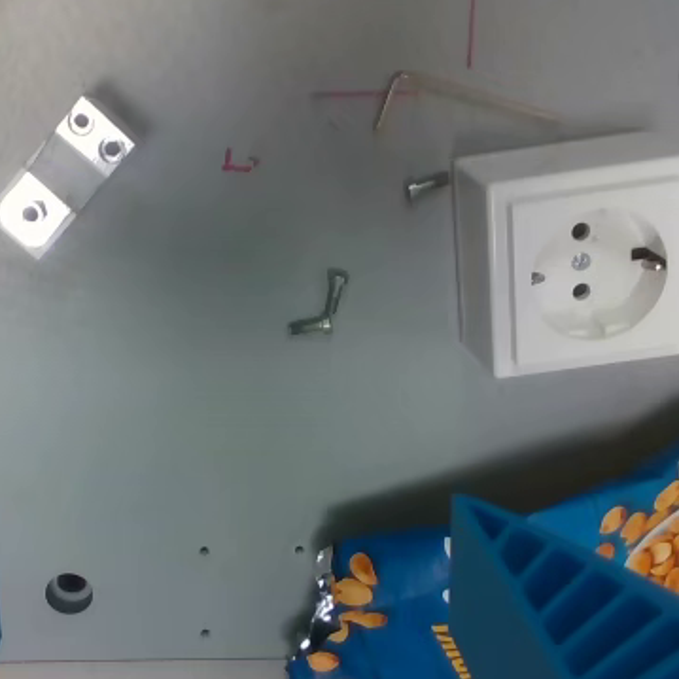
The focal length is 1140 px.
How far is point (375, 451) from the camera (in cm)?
41.6
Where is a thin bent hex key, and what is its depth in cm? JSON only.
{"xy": [498, 103], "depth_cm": 37.0}
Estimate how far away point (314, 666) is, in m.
0.42
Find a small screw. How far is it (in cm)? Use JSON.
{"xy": [335, 294], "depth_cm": 39.1}
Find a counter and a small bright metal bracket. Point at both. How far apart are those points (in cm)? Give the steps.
Counter: at (169, 415), depth ≈ 41.1 cm
Small bright metal bracket: at (63, 174), depth ≈ 35.6 cm
Difference across the image ≈ 7.9 cm
Depth difference = 41.1 − 35.6 = 5.5 cm
Total distance = √(difference across the image² + depth difference²) = √(7.9² + 5.5²) = 9.6 cm
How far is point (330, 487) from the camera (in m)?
0.42
